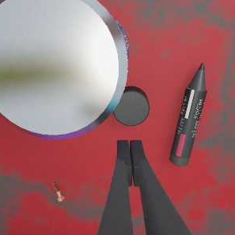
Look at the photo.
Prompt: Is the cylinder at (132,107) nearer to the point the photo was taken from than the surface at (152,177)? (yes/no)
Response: No

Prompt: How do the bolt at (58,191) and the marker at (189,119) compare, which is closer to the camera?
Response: The marker

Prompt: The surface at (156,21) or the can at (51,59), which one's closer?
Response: The can at (51,59)

